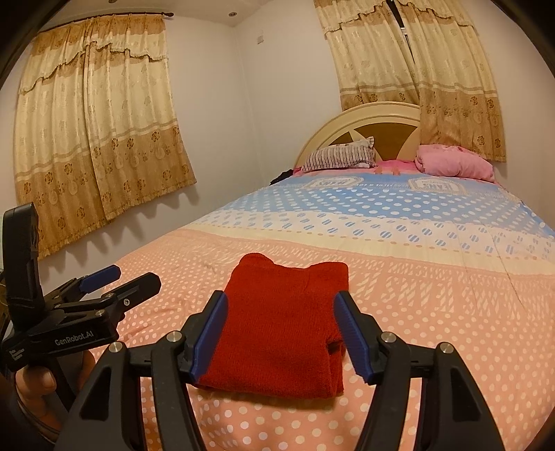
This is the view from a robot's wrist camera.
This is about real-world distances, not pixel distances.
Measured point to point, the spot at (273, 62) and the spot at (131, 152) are 1.718 m apart.
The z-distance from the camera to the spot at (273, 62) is 1.724 m.
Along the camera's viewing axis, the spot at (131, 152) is 1.205 m out.
